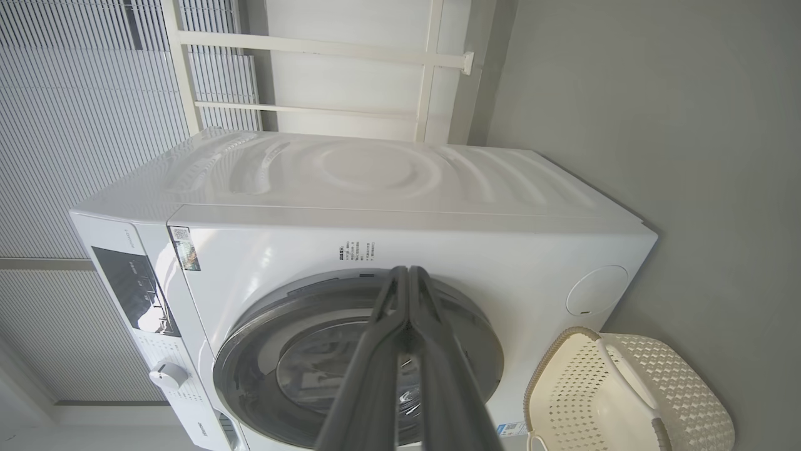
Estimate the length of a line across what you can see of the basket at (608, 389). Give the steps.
Actual size ≈ 28.1 cm
Edges: (527, 389), (709, 389)
Apparent size = 709 − 527 = 182 px
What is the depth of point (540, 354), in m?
0.582
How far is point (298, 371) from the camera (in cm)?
53.6
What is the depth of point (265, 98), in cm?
123.7
